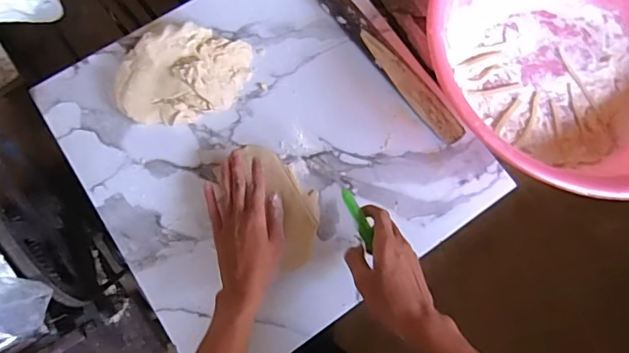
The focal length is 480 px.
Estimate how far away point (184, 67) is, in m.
0.642
